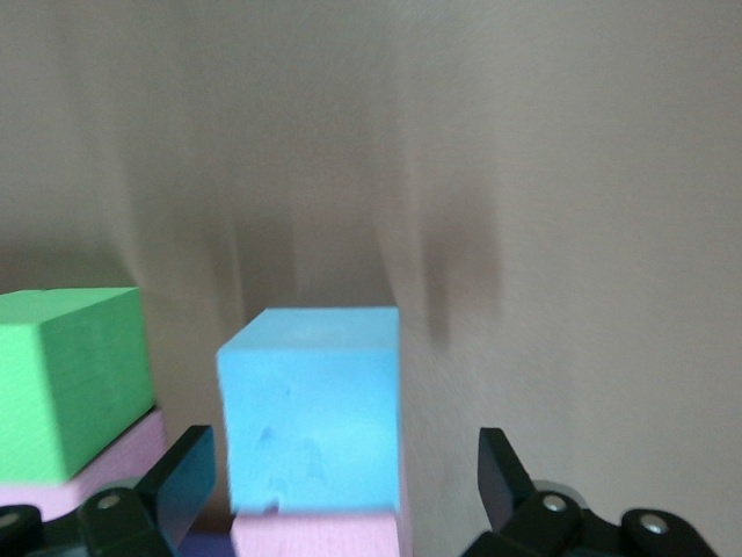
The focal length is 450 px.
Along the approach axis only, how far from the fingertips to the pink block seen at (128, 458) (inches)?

1 in

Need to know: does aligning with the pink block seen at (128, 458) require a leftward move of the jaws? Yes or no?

yes

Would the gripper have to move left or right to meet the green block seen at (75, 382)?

left

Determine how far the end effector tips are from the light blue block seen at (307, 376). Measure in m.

0.05 m

